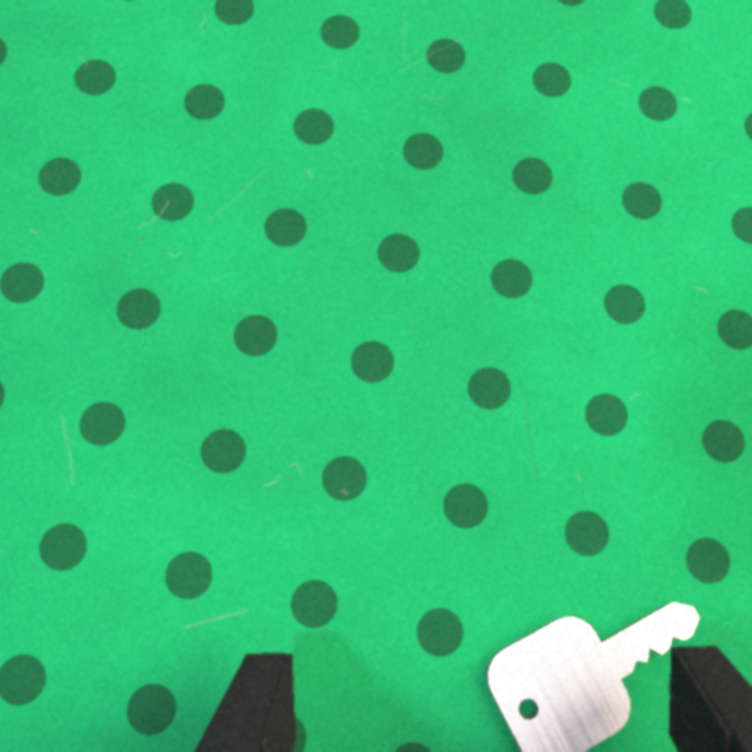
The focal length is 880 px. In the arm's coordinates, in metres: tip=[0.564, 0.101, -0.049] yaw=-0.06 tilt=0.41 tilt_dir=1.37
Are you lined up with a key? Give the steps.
Key: at (577, 677)
Where the gripper would land: (468, 682)
Offset right in the picture ≈ 0.021 m
Offset up in the picture ≈ 0.001 m
Picture right, in the arm's axes = (cos(yaw), sin(yaw)) = (cos(-0.06), sin(-0.06)) = (0.998, -0.060)
Picture up, in the arm's axes = (-sin(yaw), cos(yaw)) = (0.060, 0.998)
Move = offset right × picture right + offset up × picture up = 0.021 × (0.998, -0.060) + 0.001 × (0.060, 0.998) = (0.021, 0.000) m
Target = tip + move = (0.564, 0.101) + (0.021, 0.000) = (0.585, 0.101) m
Distance to move = √(0.021² + 0.000²) = 0.021 m
Lined up (within 0.02 m)? 0.021 ≥ 0.02, so no
